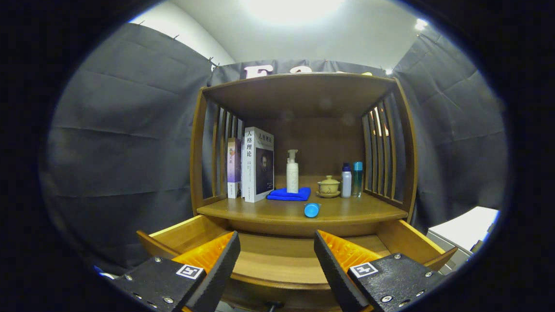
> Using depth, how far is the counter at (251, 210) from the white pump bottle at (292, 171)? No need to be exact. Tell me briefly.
roughly 0.24 meters
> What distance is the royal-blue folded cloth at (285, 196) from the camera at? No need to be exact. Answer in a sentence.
It's 0.51 meters away.
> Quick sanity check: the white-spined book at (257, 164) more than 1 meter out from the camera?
no
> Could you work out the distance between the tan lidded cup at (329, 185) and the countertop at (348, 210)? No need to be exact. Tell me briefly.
Best guess: 0.16 meters.
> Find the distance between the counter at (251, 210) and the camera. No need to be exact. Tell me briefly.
0.39 meters from the camera.
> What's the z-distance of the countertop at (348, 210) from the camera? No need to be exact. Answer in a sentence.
The countertop at (348, 210) sits about 0.36 meters away.
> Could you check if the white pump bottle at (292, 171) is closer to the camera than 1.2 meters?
yes
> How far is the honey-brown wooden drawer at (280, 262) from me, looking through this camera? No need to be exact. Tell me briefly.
0.27 meters from the camera.
